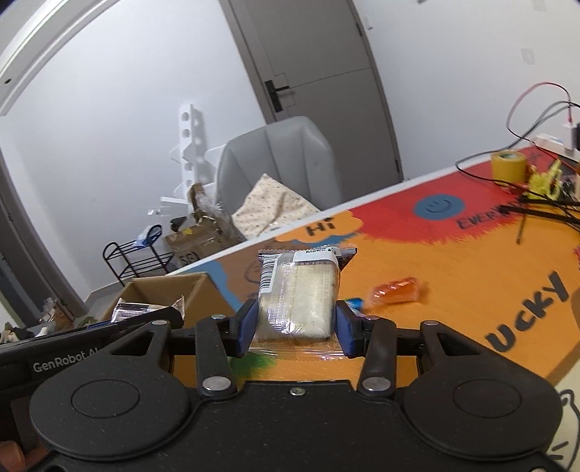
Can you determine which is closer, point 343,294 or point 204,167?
point 343,294

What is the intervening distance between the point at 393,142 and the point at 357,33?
0.891 meters

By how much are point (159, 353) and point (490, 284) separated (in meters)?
0.333

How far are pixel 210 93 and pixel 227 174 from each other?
1.014m

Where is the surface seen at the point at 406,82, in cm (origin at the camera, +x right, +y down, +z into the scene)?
(69.3, -93.2, 135.0)

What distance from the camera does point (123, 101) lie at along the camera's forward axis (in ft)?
5.221

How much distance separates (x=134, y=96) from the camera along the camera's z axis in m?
1.590

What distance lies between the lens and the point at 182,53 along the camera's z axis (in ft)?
4.926

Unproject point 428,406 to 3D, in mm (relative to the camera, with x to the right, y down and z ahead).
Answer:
(30, 36, 45)

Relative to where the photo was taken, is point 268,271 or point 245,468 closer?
point 245,468

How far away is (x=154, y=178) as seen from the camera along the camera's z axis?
1889mm

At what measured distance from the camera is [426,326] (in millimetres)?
87

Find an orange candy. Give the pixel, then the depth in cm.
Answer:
(397, 291), 28.6 cm

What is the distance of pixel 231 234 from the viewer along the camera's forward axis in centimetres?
193.3

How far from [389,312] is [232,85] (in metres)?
1.850

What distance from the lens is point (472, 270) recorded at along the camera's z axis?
0.285 meters

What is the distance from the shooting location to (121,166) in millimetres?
1814

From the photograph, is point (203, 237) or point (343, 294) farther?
point (203, 237)

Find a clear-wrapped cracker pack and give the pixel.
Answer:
(300,291)
